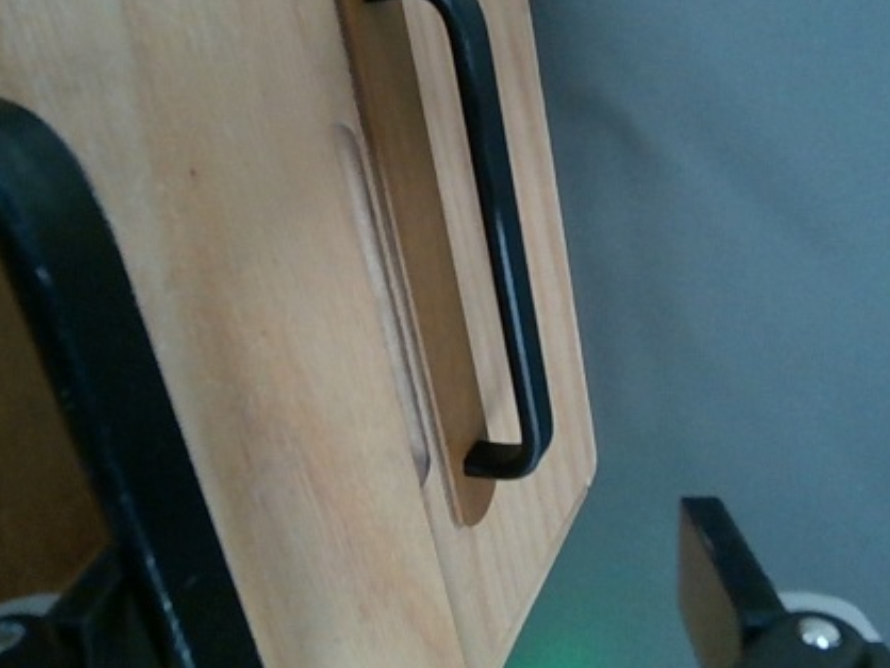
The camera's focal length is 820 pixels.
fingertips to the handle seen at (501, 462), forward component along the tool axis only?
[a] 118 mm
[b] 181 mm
a
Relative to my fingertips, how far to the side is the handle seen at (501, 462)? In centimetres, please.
right: 1.6 cm
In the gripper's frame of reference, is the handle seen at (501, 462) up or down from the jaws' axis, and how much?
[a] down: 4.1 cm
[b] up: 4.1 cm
a
